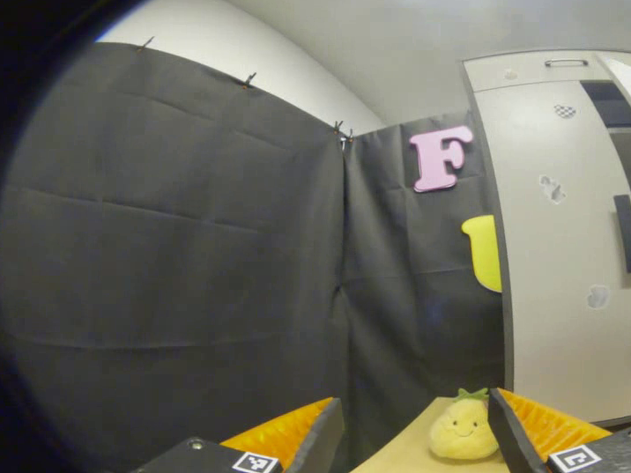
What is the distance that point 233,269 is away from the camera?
0.798 m

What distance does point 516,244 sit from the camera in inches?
14.77

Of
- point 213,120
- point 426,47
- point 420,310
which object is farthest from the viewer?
point 426,47

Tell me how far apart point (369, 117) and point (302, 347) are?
2.321 metres

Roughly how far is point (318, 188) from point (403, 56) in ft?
5.144

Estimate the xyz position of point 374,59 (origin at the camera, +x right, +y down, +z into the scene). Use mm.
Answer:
(302, -1583, 1785)

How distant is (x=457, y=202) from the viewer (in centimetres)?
98.1

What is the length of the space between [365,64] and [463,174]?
1.580 metres

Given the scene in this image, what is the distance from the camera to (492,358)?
2.653 ft

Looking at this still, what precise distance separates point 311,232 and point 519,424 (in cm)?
102.9

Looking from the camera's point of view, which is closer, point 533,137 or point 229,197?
point 533,137

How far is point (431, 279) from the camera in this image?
0.993 metres

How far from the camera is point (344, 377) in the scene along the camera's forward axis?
1012 mm

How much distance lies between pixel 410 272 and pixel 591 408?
2.832 ft

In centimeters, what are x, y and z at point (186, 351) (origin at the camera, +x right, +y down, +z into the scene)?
(-36.1, 30.8, 62.4)

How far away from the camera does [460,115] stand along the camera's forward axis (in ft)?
3.490

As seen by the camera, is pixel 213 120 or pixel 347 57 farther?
pixel 347 57

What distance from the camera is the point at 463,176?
3.234 feet

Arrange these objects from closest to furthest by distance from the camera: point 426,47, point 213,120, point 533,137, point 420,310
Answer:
point 533,137 < point 213,120 < point 420,310 < point 426,47

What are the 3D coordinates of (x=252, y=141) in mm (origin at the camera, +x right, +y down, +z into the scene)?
(-241, -369, 925)

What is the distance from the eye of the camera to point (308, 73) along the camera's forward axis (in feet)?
5.653

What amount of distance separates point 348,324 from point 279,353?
389 millimetres

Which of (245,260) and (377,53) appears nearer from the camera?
(245,260)
